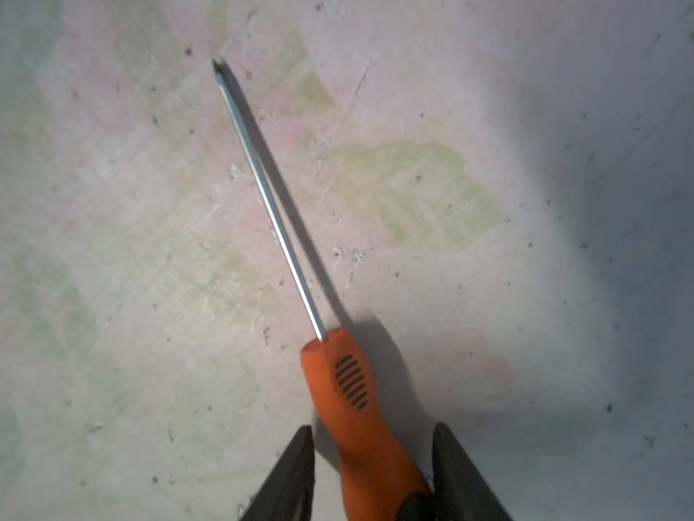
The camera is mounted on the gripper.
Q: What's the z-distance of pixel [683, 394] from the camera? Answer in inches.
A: 3.5 in.
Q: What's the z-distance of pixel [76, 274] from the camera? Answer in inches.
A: 3.7 in.
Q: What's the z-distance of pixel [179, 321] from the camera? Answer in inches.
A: 3.7 in.
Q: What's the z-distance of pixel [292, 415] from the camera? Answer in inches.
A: 3.8 in.
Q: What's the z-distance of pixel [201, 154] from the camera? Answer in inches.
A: 3.4 in.
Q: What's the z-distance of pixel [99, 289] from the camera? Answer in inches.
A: 3.7 in.
